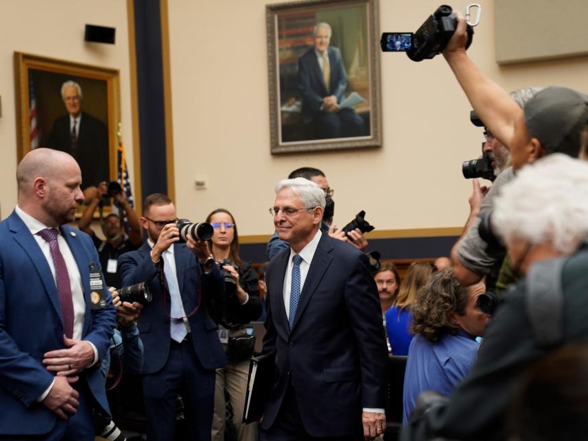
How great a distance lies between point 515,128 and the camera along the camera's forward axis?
1.87 meters

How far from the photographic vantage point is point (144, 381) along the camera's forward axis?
14.0ft

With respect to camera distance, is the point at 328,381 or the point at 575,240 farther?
the point at 328,381

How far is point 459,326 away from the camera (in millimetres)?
3040

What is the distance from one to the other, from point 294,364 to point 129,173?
5.51 m

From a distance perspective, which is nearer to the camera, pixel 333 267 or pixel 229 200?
pixel 333 267

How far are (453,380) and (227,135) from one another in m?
5.94

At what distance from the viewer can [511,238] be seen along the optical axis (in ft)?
4.52

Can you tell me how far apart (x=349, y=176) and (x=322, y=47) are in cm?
136

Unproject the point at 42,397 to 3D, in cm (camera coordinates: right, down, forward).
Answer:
(-92, 65, 288)

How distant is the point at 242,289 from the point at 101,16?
4770mm

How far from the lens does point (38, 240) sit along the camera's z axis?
3.09 meters

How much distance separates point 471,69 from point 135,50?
6.74 metres

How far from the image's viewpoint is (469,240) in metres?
2.08

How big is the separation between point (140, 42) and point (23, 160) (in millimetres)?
5782

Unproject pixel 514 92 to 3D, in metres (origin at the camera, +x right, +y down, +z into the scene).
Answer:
(0.69, -0.40, 2.46)

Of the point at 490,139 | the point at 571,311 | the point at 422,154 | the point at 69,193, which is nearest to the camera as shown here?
the point at 571,311

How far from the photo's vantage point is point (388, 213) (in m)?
8.03

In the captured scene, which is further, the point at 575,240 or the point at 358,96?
the point at 358,96

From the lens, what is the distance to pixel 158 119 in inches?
344

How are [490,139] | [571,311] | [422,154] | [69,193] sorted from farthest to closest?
[422,154]
[69,193]
[490,139]
[571,311]

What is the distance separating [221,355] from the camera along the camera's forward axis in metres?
4.38

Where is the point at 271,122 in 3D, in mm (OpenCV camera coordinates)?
(-240, -1035, 8303)
